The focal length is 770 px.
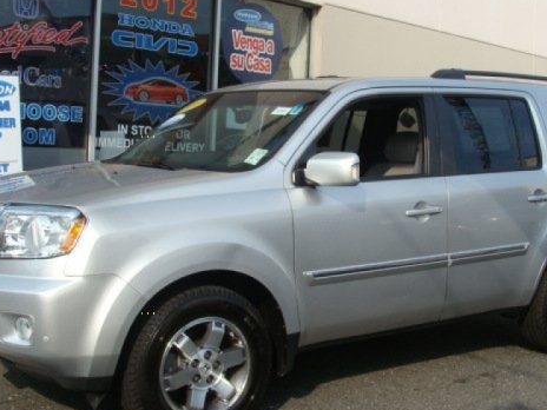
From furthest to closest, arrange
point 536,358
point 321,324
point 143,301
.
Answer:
point 536,358 > point 321,324 > point 143,301

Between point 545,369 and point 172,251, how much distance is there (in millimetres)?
2878

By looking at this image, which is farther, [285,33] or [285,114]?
[285,33]

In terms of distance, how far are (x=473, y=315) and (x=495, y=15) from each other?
9412mm

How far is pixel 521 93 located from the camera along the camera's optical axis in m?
5.34

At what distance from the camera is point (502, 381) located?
490 centimetres

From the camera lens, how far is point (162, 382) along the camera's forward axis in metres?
3.68

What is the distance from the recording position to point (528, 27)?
13.9m

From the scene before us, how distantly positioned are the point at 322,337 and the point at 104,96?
15.1 feet

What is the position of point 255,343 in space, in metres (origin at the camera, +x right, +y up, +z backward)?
(-0.09, -0.70, -3.94)

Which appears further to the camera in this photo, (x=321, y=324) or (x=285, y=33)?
(x=285, y=33)

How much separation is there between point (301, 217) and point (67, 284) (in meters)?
1.26

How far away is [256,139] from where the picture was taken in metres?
4.32

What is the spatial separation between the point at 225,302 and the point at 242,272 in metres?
0.17

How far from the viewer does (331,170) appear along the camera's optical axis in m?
3.95

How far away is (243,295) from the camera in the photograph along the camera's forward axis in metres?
3.99

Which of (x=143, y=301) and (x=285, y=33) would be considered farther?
(x=285, y=33)

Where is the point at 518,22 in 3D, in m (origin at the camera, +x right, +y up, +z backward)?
(4.36, 3.24, -13.66)

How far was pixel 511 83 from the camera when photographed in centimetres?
540

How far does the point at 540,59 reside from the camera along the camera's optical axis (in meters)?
14.3

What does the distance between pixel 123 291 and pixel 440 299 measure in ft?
6.70

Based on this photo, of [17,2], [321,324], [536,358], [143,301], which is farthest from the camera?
[17,2]

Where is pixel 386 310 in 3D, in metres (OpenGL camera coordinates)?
(0.64, -0.60, -4.43)
